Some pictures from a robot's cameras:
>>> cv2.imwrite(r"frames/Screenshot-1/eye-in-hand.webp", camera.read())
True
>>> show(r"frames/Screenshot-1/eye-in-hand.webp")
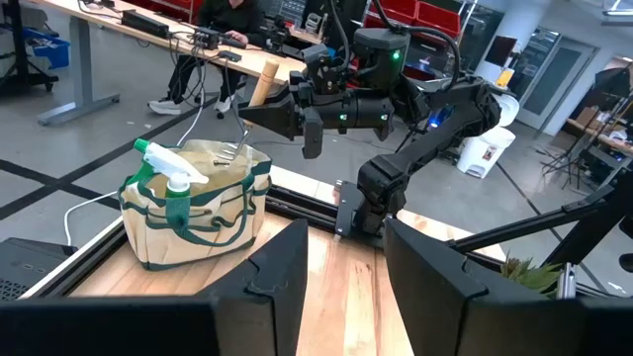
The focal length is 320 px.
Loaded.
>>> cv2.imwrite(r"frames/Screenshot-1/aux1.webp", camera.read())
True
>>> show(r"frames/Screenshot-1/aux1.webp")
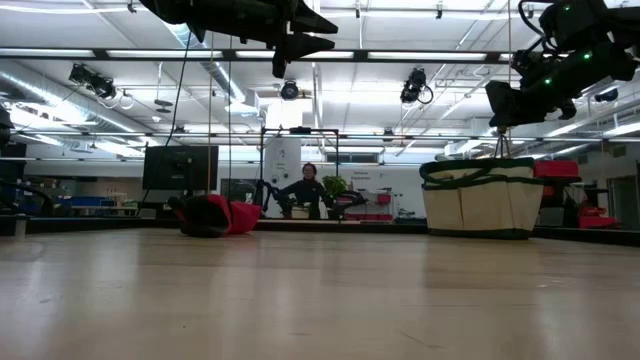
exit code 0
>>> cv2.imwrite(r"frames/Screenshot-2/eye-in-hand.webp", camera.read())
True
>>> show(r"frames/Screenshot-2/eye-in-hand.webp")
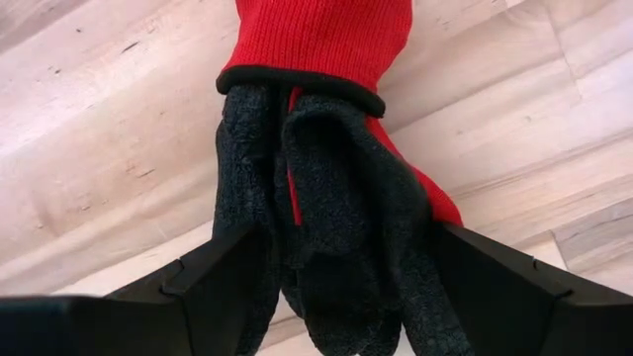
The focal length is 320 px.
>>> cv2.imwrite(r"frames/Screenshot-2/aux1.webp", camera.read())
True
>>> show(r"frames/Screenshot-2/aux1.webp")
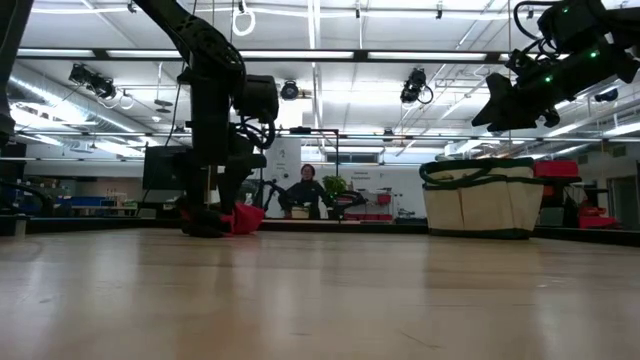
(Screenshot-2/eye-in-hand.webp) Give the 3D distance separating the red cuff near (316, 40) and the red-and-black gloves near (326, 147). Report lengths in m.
0.03 m
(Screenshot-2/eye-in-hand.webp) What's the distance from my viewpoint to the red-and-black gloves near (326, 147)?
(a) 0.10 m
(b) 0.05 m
a
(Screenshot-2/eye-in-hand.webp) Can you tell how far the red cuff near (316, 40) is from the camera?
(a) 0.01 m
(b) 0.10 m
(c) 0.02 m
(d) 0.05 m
b
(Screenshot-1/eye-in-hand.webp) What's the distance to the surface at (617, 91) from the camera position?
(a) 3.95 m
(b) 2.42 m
a
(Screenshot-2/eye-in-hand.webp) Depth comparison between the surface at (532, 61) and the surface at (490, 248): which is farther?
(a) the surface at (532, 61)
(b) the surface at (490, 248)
a
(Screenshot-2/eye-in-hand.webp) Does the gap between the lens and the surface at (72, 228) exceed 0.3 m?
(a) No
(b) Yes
a
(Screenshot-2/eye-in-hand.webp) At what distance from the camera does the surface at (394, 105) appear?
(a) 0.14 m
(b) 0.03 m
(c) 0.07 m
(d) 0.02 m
a
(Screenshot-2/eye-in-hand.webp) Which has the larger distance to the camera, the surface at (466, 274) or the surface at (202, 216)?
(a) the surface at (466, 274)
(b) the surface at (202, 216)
b
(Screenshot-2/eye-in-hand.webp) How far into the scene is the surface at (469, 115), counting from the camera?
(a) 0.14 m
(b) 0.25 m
a
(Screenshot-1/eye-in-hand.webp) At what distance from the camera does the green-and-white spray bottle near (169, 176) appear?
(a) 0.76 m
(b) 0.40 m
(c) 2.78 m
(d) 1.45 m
b
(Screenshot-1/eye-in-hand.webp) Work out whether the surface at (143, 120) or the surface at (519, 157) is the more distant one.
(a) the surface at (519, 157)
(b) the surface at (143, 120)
a
